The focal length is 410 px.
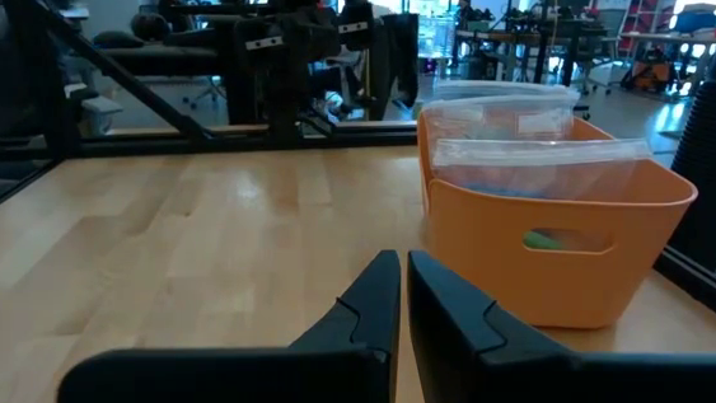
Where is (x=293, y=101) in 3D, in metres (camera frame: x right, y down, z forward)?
(-0.111, -0.172, 0.707)

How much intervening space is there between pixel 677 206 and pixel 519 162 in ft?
0.402

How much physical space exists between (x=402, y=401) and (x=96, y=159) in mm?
631

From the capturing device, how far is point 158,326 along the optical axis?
0.324 meters

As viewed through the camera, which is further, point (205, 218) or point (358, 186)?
point (358, 186)

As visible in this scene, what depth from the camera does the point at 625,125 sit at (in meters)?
3.989

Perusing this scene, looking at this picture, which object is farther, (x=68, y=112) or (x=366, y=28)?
(x=68, y=112)

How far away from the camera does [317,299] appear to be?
357 mm

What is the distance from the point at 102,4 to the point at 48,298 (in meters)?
5.047

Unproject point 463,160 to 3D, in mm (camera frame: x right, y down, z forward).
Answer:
(94, -36, 367)

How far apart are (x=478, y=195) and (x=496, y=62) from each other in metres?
5.044

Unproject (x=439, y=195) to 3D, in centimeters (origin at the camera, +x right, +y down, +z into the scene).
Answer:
(6.0, -0.5, 30.4)

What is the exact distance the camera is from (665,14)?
15.436ft

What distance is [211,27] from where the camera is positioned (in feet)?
3.465

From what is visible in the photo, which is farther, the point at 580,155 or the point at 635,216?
the point at 580,155

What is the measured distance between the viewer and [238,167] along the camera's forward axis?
2.091 ft

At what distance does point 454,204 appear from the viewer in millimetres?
291

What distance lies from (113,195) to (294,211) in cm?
24.5

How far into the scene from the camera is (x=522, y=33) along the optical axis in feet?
14.372

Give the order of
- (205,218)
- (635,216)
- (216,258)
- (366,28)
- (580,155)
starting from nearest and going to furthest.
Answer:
(635,216)
(580,155)
(216,258)
(205,218)
(366,28)

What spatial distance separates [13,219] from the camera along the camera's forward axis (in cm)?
47.3

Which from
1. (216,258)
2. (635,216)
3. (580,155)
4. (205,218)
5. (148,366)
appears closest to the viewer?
(148,366)

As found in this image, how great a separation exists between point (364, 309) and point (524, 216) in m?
0.226
